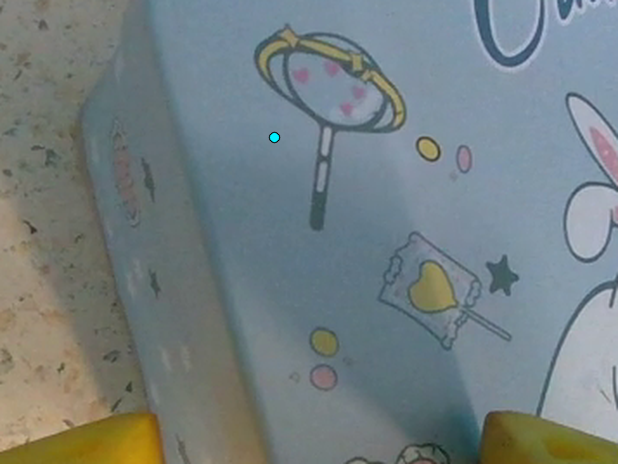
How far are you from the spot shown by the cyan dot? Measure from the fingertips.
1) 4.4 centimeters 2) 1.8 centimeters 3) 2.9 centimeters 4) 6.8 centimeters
1
